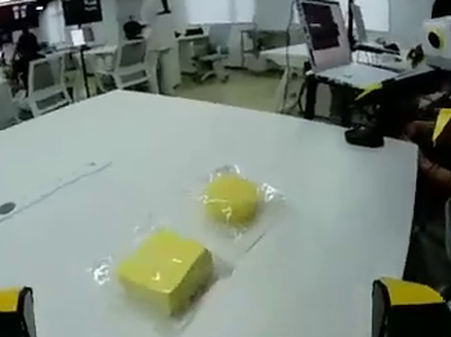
Not the length, the width: how wide is the round block near (231, 197) (cm)? Reply in plain English.

Roughly 8.4 centimetres.

how far away is the white table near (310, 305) from the round block near (231, 197)
I need it in cm. Reply in plain English.

About 18.4 centimetres.

What's the camera depth reading for the square block near (164, 272) (cm)? Reply in plain English.

Close to 28.4 centimetres.

